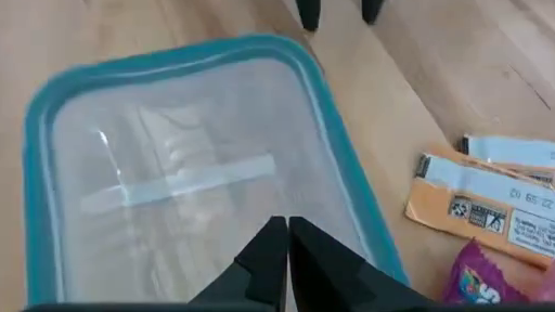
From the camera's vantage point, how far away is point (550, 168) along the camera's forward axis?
203mm

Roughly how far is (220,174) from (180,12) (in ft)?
0.403

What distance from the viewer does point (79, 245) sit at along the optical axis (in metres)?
0.165

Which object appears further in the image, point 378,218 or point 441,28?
point 441,28

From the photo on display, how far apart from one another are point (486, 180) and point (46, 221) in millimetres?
233

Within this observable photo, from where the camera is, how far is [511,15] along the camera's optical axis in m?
0.262

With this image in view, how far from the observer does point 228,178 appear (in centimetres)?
18.9

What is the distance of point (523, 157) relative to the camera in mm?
204

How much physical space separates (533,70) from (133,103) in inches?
10.02

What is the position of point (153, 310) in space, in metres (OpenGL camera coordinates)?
(-0.012, -0.015, -0.033)

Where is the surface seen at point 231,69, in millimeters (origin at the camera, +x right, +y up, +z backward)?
(-29, 53, -220)

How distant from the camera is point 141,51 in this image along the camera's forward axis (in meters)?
0.221

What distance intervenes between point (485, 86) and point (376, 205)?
4.52 inches

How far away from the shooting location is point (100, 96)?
0.665ft

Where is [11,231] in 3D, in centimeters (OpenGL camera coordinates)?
(-13.3, -3.8, -16.5)

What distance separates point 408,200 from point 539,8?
192 millimetres

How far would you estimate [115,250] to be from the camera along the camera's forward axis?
166 millimetres

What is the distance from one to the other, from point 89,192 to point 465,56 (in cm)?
24.6

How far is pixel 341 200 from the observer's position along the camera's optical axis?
0.621 ft
